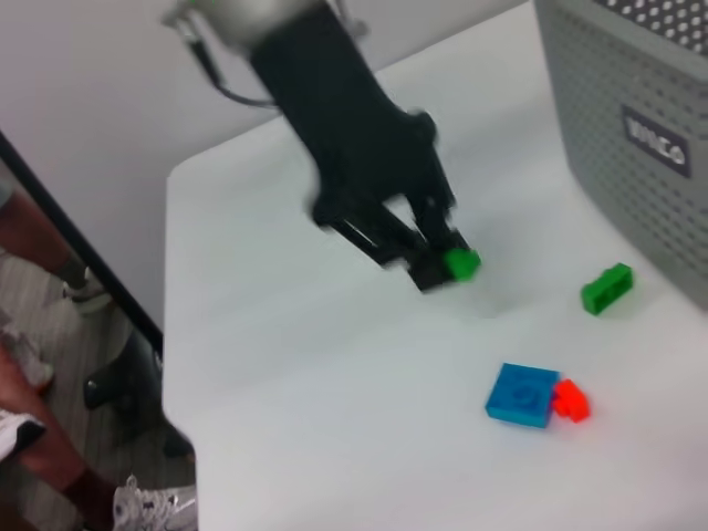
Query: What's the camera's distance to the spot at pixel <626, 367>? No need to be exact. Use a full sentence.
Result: Relative to the camera, the spot at pixel <626, 367> sits at a depth of 36 cm.
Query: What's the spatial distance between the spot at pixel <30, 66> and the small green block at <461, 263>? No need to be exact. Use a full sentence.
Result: The spot at pixel <30, 66> and the small green block at <461, 263> are 53 cm apart.
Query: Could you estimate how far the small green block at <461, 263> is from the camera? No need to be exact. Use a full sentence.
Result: Along the camera's viewing axis, the small green block at <461, 263> is 39 cm out.
